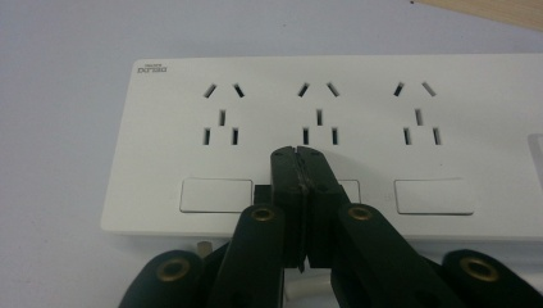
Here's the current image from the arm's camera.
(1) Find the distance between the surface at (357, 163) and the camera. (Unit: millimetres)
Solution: 118 mm
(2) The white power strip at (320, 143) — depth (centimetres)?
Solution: 12 cm
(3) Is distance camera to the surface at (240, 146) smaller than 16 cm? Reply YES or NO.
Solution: YES
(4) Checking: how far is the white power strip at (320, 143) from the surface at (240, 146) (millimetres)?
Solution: 35 mm
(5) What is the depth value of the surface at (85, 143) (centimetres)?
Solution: 15 cm
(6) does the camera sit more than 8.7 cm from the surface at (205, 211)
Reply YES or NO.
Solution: YES
